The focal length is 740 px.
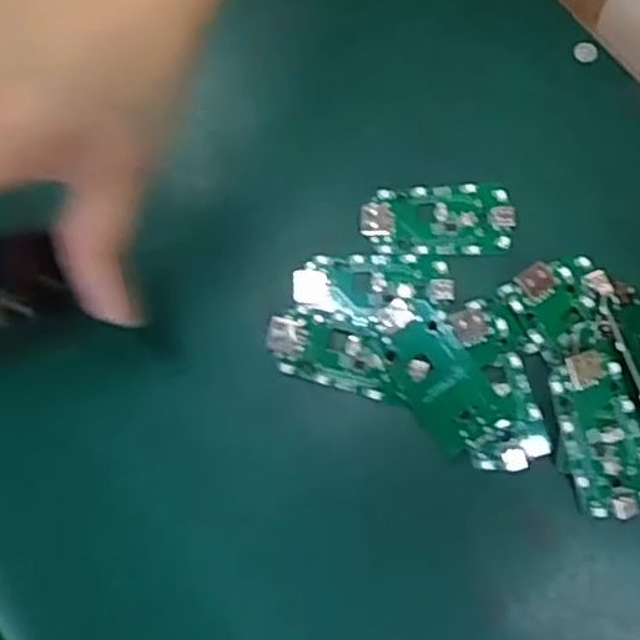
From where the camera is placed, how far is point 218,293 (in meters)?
0.377

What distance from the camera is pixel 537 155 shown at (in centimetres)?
32.3

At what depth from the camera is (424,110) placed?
1.108 feet

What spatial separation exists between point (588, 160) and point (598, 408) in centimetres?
11.2

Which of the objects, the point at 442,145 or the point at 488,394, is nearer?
the point at 488,394

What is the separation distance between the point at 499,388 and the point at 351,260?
0.082 metres

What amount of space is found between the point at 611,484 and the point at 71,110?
230 millimetres

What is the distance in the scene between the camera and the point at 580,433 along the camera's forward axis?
0.283 m

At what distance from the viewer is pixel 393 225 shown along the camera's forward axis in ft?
1.041

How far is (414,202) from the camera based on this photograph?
1.044ft

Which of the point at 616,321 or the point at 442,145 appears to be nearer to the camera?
the point at 616,321

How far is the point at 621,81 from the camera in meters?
0.321

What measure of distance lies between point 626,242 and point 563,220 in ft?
0.094

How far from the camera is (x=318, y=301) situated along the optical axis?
0.314 metres

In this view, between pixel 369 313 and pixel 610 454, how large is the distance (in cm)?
11.1

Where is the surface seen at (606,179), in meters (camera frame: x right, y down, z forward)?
(0.128, -0.063, 0.315)

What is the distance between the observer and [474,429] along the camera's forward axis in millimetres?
290

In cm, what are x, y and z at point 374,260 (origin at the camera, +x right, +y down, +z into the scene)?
(2.4, -2.6, 31.6)

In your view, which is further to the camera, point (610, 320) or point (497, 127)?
point (497, 127)

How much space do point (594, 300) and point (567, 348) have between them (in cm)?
2.4

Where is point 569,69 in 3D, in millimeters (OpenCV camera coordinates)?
(116, -117, 327)
